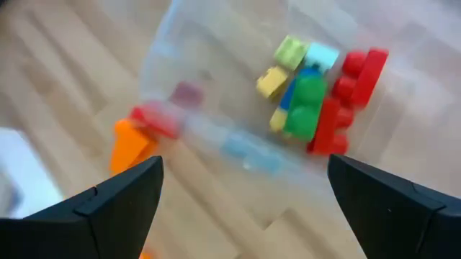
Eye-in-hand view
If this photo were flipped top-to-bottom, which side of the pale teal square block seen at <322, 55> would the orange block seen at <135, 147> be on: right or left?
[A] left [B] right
[A] left
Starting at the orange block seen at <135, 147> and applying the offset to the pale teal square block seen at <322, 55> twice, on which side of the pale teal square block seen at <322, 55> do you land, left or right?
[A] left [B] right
[B] right
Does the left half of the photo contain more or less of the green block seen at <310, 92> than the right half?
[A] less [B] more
[A] less
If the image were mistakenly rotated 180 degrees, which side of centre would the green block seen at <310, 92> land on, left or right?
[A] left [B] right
[A] left
